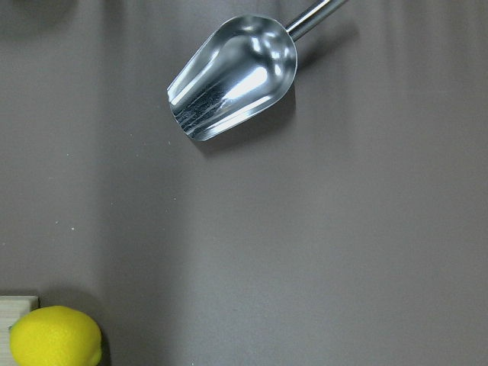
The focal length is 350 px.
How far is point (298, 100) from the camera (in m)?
0.39
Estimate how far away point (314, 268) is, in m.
0.38
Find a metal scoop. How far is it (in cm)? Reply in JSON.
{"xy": [232, 76], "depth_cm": 36.2}
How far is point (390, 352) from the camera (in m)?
0.38
